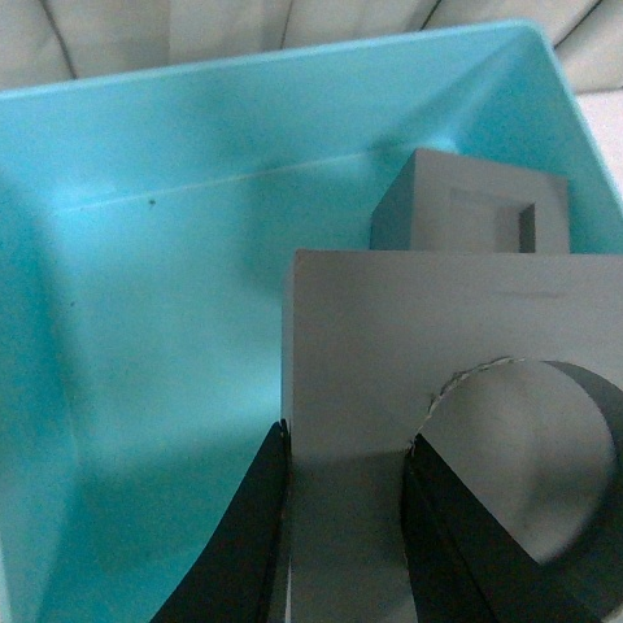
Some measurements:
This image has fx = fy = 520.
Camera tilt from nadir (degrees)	19°
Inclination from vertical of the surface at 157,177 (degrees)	2°
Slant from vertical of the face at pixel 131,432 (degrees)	86°
